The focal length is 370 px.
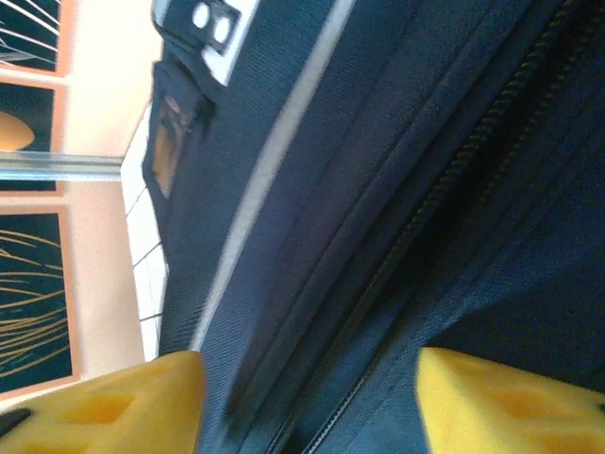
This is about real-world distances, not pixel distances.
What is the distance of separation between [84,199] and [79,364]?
0.32 m

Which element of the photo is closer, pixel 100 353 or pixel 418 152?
pixel 418 152

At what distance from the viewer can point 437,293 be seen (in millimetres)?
90

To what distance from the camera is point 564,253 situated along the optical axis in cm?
7.6

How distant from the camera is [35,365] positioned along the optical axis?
2.089ft

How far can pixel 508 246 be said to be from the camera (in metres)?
0.08

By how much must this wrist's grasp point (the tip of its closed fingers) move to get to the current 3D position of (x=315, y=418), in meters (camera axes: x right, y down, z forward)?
(0.002, 0.021, 0.017)

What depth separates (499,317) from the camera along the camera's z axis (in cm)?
8.3

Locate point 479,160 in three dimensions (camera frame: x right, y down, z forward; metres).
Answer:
(0.040, -0.016, 0.083)

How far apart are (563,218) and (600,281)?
0.01 meters

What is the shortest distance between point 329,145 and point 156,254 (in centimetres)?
51.1

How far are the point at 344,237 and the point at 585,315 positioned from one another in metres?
0.06

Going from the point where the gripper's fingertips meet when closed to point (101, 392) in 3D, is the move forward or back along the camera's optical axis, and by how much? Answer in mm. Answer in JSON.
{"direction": "back", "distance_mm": 22}

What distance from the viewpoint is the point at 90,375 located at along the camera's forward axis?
672 mm

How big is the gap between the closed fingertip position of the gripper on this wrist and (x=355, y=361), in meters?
0.02

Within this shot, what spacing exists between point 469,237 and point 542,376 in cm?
3.1

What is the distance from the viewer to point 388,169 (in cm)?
9.3

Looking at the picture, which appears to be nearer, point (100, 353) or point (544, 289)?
point (544, 289)

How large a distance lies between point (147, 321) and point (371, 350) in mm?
629

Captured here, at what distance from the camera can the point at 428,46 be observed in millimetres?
88

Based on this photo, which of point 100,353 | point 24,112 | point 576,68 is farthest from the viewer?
point 100,353

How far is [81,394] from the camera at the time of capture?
0.07 meters

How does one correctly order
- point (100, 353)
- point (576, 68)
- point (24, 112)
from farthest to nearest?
1. point (100, 353)
2. point (24, 112)
3. point (576, 68)

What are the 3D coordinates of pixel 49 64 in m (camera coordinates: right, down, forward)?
(-0.333, -0.219, 0.487)

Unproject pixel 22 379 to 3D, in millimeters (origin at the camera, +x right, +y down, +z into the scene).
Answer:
(-472, 250, 623)

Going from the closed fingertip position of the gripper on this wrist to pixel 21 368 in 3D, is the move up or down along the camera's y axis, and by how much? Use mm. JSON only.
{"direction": "down", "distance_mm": 198}

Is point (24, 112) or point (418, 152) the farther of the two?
point (24, 112)
